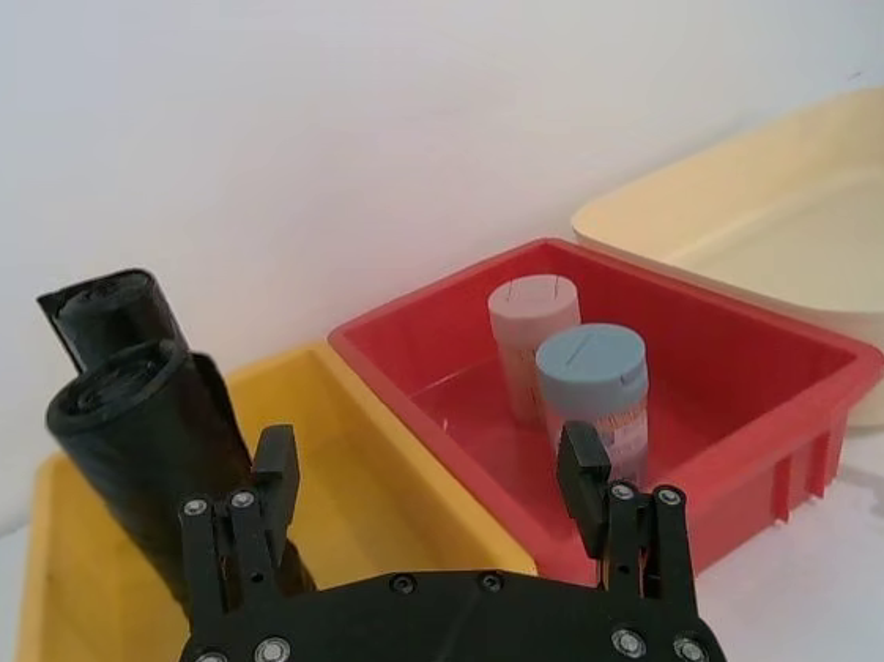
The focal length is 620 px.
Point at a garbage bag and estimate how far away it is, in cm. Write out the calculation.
Position in the image: (136, 440)
Edge pixels: (111, 507), (227, 420)
Size in the image = √((227 - 111)² + (507 - 420)²) = 145 px
True size ≈ 4.4 cm
Depth = focal length × true size / size in the image = 620 × 4.4 / 145 = 18.8 cm
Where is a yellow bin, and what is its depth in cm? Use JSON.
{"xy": [73, 631], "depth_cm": 26.9}
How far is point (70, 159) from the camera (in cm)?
36.3
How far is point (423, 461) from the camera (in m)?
0.27
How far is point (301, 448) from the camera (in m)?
0.41
